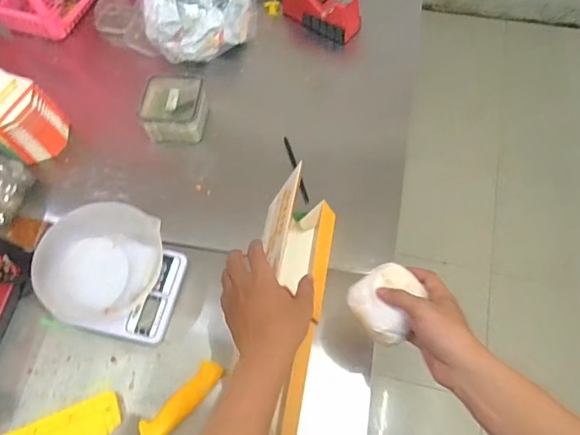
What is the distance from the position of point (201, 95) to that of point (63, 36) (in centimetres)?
37.5

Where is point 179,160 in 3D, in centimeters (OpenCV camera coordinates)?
(-19.5, -10.1, 80.8)

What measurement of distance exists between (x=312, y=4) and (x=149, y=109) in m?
0.369

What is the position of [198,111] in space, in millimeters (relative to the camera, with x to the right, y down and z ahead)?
(-156, -181, 787)

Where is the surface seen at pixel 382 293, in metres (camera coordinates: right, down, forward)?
(0.103, 0.085, 0.512)

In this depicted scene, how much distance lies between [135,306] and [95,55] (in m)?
0.591

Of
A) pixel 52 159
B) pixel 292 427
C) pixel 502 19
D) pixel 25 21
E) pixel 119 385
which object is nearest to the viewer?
pixel 292 427

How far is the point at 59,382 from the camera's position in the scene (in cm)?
64.3

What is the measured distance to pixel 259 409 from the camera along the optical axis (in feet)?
1.232

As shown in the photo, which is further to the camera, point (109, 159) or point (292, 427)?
point (109, 159)

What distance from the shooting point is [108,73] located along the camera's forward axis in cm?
97.3

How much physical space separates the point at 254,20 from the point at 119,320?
602 millimetres

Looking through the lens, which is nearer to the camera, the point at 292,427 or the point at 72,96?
the point at 292,427

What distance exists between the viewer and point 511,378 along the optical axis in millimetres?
404

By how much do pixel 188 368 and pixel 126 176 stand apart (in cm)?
35.3

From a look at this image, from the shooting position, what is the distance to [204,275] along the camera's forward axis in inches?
27.87

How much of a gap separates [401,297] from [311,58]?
24.64 inches

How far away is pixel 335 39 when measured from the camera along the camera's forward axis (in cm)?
91.7

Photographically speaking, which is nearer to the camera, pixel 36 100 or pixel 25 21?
pixel 36 100

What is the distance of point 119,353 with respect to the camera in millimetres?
659

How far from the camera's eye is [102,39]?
95.2 cm

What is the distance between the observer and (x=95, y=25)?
37.36 inches

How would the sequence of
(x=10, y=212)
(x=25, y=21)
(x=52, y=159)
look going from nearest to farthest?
(x=10, y=212), (x=52, y=159), (x=25, y=21)
